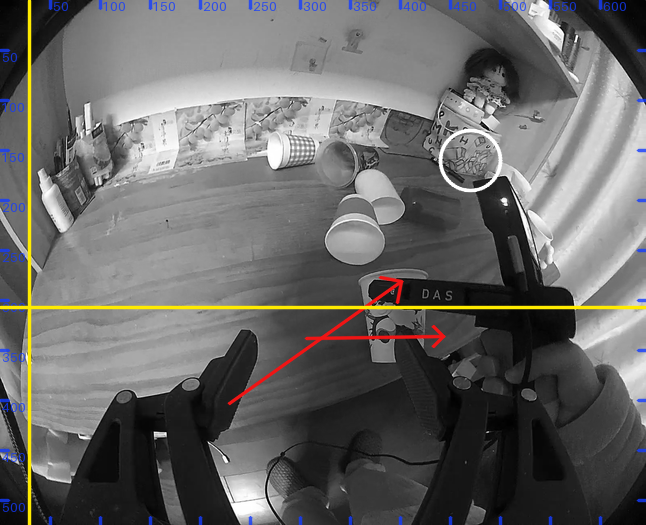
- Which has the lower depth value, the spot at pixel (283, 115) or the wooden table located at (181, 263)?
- the wooden table located at (181, 263)
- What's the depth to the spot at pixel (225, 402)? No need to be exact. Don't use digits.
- sixty-eight millimetres
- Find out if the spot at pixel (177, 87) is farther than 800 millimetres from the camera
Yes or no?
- no
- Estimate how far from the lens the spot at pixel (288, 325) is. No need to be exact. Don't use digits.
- two hundred sixty millimetres
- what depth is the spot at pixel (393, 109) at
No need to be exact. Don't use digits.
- five hundred thirty-five millimetres
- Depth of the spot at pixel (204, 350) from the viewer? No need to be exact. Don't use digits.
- two hundred twenty-five millimetres
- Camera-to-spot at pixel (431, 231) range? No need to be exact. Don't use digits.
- four hundred five millimetres
